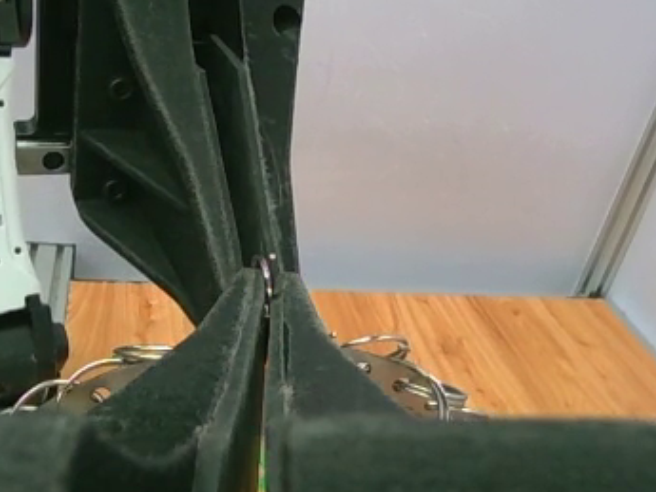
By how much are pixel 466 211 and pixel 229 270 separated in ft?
2.787

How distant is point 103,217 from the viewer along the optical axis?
0.668 ft

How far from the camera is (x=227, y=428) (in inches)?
2.93

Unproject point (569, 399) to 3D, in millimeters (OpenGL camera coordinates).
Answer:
(268, -170, -844)

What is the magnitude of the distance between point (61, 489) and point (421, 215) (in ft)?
3.114

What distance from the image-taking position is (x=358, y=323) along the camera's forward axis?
879mm

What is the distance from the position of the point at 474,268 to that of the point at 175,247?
88.7cm

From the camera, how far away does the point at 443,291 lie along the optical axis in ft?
3.437

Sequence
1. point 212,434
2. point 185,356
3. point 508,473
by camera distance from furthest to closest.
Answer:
point 185,356, point 212,434, point 508,473

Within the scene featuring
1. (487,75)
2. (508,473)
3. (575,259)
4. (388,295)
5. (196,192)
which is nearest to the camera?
(508,473)

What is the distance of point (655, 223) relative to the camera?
38.99 inches

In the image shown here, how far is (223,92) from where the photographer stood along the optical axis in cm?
17.7

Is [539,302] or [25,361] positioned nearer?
[25,361]

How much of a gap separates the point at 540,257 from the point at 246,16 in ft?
3.068

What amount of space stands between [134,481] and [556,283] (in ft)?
3.606

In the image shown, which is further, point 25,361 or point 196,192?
point 25,361

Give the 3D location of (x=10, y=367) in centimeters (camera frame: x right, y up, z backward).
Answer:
(-22.9, -8.8, -53.2)

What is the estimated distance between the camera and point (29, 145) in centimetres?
20.7

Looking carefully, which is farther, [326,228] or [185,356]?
[326,228]

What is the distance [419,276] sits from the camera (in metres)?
1.021

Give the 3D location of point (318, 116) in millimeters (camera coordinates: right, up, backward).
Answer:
(-12, 153, -864)

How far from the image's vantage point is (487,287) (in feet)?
3.475
